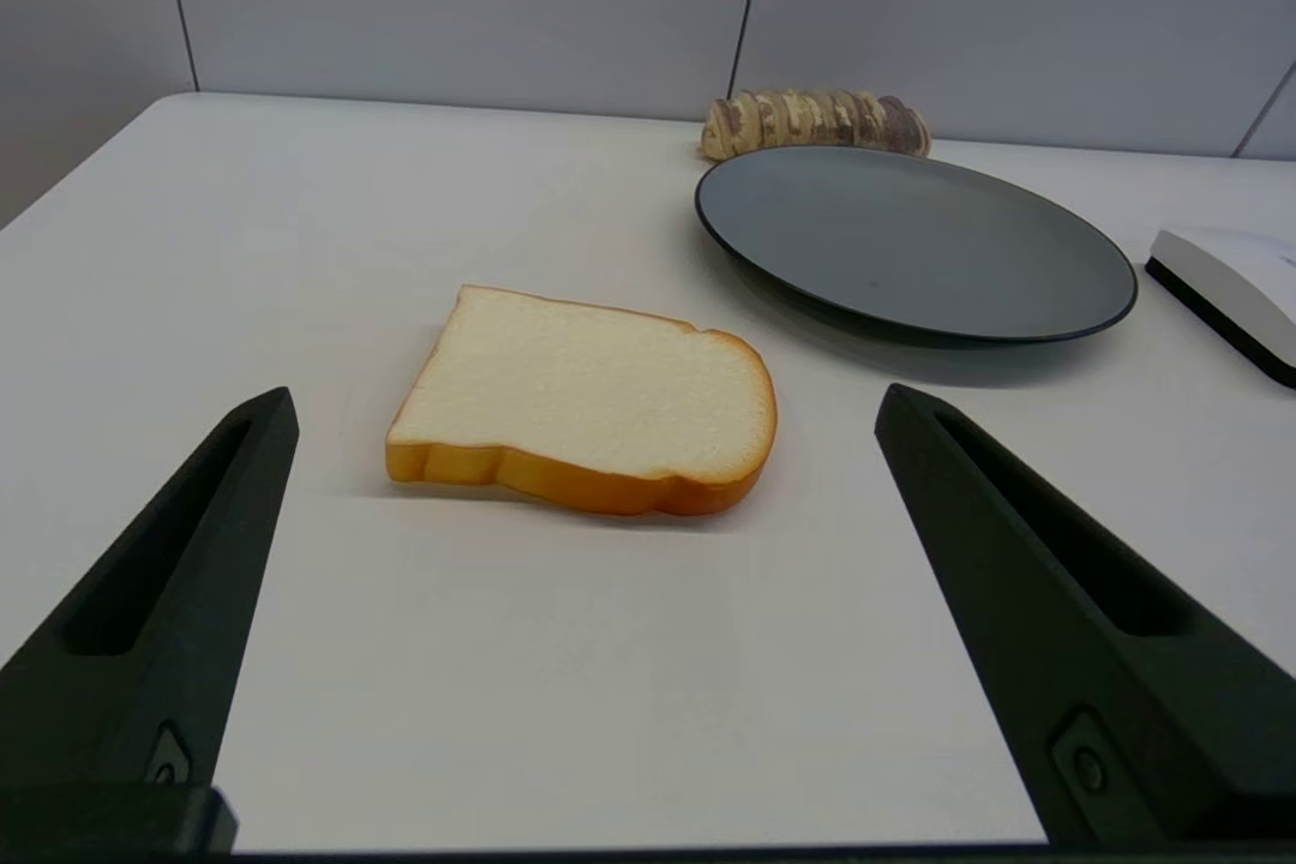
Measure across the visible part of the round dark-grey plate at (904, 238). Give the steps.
Physical span ≈ 22.4 cm
Edge pixels: (696, 191), (1135, 294)
Apparent span = sqrt((1135 - 696)^2 + (294 - 191)^2) = 451 px
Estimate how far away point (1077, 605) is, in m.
0.077
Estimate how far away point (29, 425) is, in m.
0.296
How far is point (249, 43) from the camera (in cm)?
56.6
